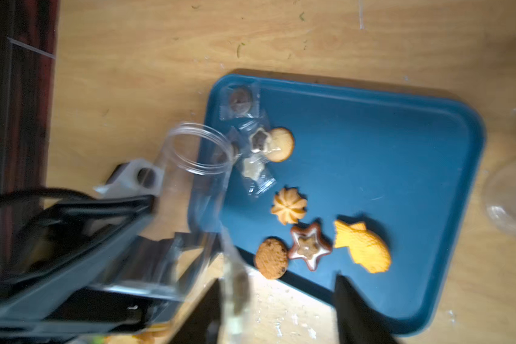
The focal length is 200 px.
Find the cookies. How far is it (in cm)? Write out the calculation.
Pixel: (310, 245)
Endpoints: (287, 256), (325, 237)
Span in pixels = sqrt((325 - 287)^2 + (256 - 237)^2) = 42 px
Real span: about 5.0 cm
Distance = focal length * real span / span in pixels = 200 * 5.0 / 42 = 23.8 cm
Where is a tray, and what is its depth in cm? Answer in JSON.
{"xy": [391, 133], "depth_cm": 21.3}
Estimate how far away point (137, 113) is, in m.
0.356
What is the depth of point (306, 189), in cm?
24.5
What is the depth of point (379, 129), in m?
0.217
